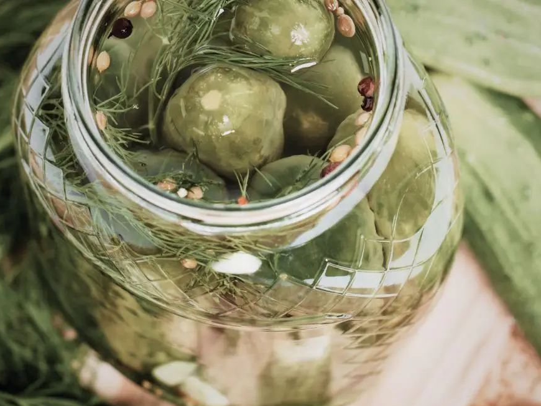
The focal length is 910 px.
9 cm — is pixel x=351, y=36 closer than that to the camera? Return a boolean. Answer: false
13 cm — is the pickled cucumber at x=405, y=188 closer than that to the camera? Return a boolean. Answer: false
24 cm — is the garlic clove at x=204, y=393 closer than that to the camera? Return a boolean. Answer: false
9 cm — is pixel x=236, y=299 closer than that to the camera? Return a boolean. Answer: false
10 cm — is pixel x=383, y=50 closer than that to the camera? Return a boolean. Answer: false
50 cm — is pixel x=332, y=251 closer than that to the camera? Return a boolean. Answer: true
